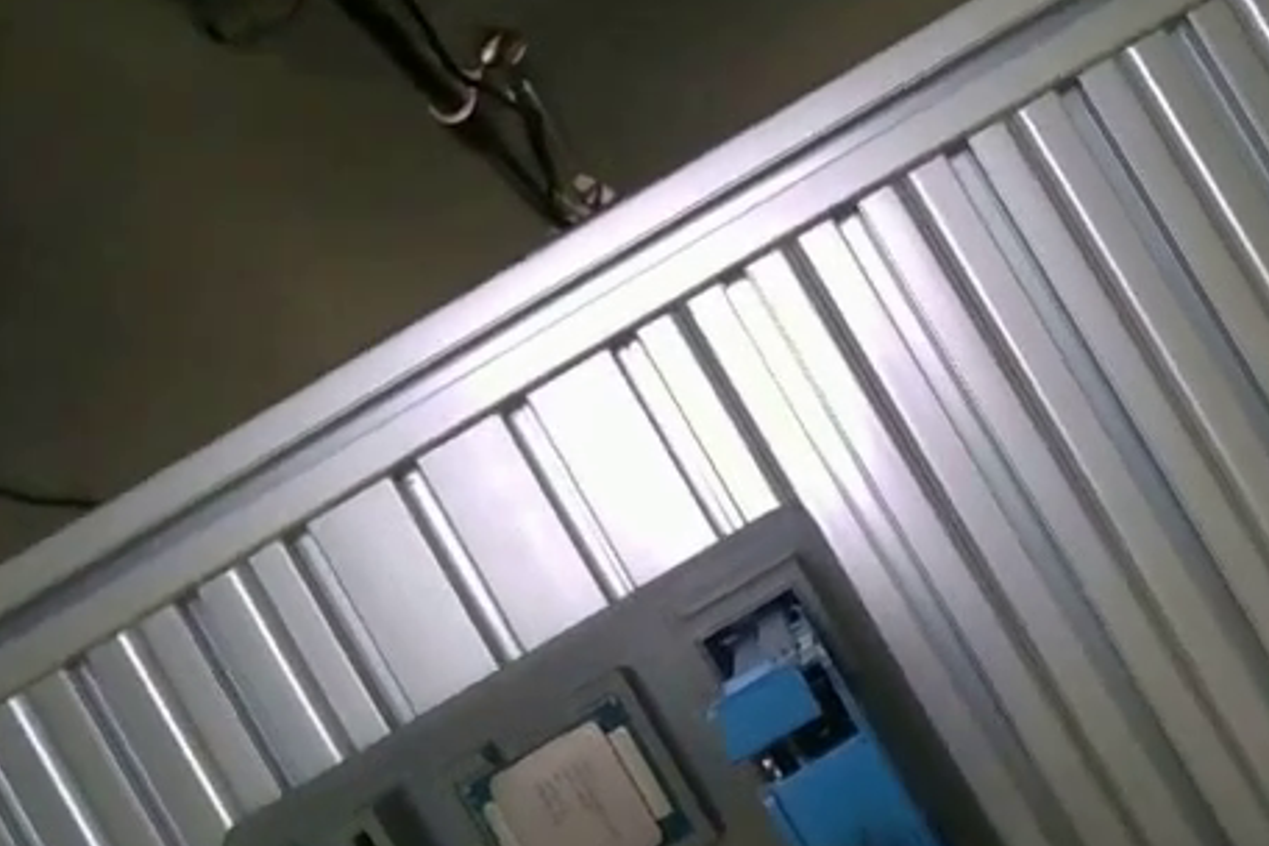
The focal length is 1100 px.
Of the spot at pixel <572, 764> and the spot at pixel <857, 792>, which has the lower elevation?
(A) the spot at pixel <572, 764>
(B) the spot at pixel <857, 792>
A
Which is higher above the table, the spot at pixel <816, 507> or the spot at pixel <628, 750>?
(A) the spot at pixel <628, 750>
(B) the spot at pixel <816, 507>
A
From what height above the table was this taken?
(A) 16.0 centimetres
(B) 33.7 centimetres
B
